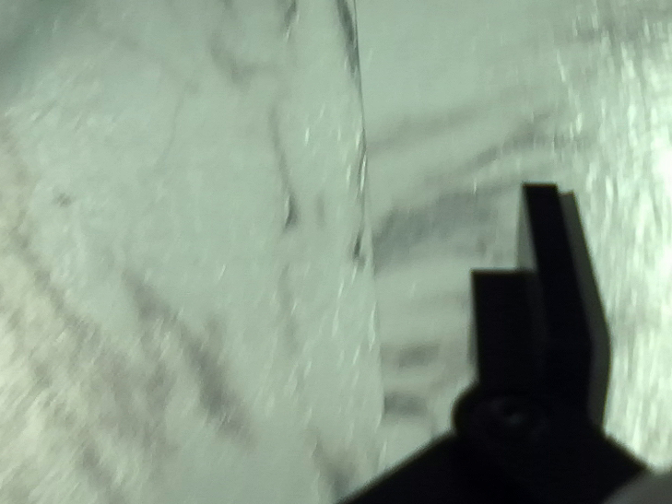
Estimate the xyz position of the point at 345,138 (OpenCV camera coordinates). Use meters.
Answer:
(0.004, -0.042, 0.372)

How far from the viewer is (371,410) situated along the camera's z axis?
15.61 inches

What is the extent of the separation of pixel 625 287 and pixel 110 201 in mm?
201

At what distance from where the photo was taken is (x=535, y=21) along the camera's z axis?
14.37 inches

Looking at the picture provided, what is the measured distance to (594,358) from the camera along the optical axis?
105 millimetres

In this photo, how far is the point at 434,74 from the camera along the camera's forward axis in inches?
14.47

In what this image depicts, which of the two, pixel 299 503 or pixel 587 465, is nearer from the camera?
pixel 587 465

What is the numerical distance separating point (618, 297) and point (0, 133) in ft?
0.789

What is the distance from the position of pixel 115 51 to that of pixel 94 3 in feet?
0.058

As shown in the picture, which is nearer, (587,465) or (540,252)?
(587,465)

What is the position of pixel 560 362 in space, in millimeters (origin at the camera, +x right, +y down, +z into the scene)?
(24, 12, 105)

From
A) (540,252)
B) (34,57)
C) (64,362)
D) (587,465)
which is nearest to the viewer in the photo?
(587,465)

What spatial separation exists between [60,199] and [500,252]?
16.5cm

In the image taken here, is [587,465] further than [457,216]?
No

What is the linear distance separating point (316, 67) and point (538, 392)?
0.276 metres

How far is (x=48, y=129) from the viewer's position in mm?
366

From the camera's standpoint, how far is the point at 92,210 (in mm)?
373

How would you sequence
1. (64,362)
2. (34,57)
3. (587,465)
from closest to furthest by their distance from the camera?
(587,465), (34,57), (64,362)

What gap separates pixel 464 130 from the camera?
14.69 inches

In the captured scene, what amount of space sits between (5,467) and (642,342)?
253mm

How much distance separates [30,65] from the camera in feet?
1.183

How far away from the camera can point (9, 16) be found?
1.169 ft

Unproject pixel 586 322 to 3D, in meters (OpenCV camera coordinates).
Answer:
(0.028, 0.008, 0.108)
